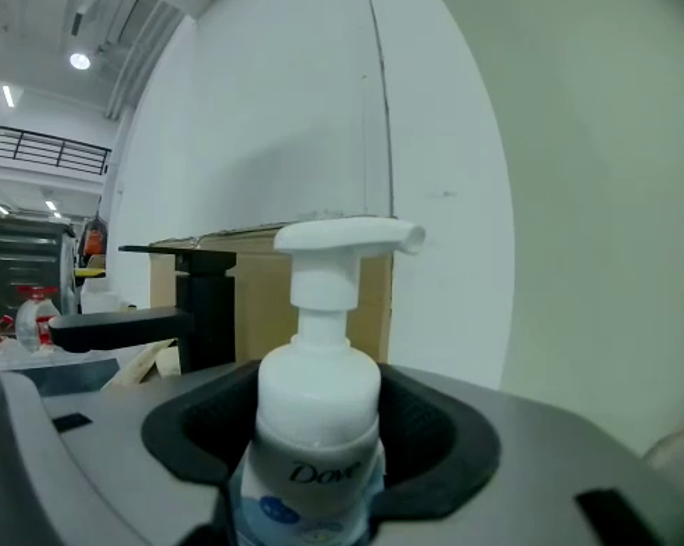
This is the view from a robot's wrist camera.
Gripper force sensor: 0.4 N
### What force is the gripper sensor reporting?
The gripper force sensor reports 0.4 N.

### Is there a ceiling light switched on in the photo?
Yes, there is.

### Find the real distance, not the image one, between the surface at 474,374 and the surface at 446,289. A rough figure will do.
The surface at 474,374 and the surface at 446,289 are 67 millimetres apart.

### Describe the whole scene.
A white Dove pump bottle stands between the black jaws of a gripper, in front of a piece of cardboard and a pale wall. To the left is a black object with a padded arm, and beyond it a cluttered area with a clear container that has a red top. Farther back there is a high ceiling with lights and a black railing on an upper level.

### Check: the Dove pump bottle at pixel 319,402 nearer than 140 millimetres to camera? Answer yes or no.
yes

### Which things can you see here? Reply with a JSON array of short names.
["white pump bottle", "black gripper jaws", "cardboard", "black armrest-like object", "clear container with red top", "ceiling lights", "black railing", "white wall"]

